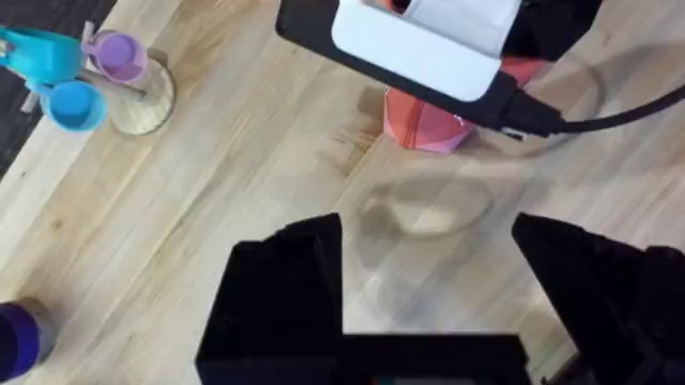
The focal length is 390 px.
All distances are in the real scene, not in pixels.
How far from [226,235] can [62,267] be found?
0.834 ft

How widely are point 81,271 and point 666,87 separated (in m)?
0.705

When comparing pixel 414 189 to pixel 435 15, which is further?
pixel 414 189

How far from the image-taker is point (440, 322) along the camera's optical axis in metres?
0.410

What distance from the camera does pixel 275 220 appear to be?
0.459 metres

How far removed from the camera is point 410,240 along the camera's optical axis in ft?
1.380

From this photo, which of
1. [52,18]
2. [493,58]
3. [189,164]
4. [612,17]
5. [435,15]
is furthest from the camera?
[52,18]

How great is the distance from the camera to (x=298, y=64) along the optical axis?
0.460m

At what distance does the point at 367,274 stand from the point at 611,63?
32.2 centimetres

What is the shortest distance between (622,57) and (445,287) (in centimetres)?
28.4

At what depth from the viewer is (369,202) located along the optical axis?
0.433 metres

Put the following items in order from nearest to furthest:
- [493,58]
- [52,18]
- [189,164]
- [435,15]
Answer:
[493,58]
[435,15]
[189,164]
[52,18]

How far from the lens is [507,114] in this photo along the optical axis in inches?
7.73

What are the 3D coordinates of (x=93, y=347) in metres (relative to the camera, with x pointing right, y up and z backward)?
(-0.326, -0.200, -0.517)

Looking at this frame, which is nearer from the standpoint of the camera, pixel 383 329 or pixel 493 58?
pixel 493 58

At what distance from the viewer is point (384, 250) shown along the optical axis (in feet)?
1.401

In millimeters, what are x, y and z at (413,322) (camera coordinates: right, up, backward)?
(79, -135, -417)

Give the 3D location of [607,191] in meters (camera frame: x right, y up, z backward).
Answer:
(0.259, 0.004, -0.376)

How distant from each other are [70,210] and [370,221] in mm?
417

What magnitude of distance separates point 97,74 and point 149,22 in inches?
4.81

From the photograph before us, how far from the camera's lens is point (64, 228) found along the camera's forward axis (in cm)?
53.6

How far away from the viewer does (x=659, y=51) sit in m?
0.370
